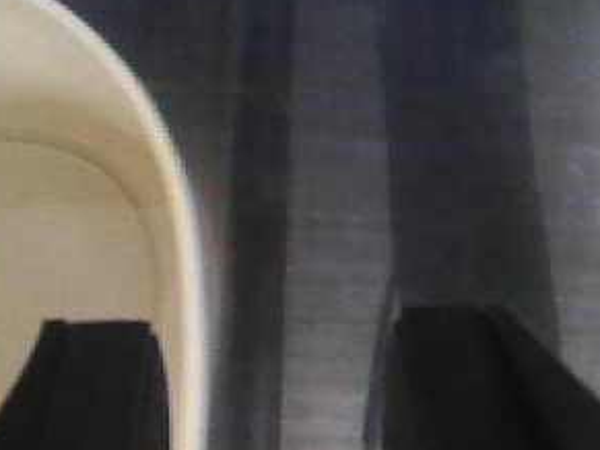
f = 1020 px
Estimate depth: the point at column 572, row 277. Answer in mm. 267 millimetres
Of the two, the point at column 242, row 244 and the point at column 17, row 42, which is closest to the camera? the point at column 17, row 42
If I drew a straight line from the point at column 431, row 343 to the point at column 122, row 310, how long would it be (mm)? 166 millimetres
